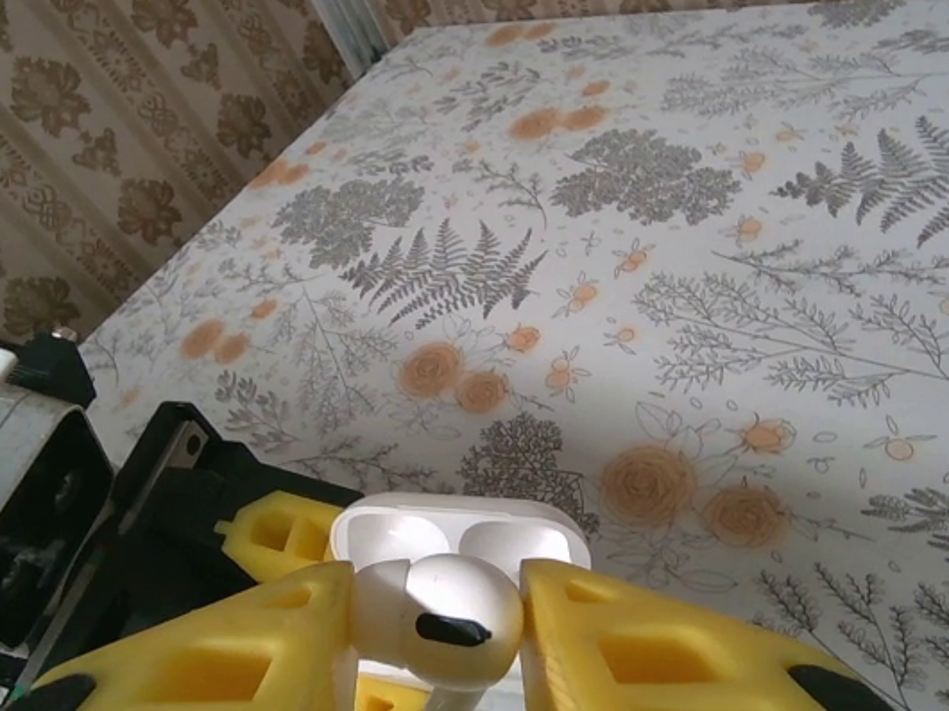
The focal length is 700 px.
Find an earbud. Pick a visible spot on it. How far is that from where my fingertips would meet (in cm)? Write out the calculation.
Where the fingertips would meet: pixel (438, 593), depth: about 9.3 cm
Earbud: pixel (443, 615), depth: about 7.9 cm
Ahead = object depth - fingertip depth = 7.9 - 9.3 = -1.4 cm
Right of the fingertips: about 0.0 cm
Down from the fingertips: about -0.3 cm
Total distance = sqrt(ahead^2 + right^2 + down^2) = sqrt((-1.4)^2 + 0.0^2 + (-0.3)^2) = 1.4 cm
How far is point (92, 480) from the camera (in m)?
0.15
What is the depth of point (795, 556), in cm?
26.2
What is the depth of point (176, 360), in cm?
53.2
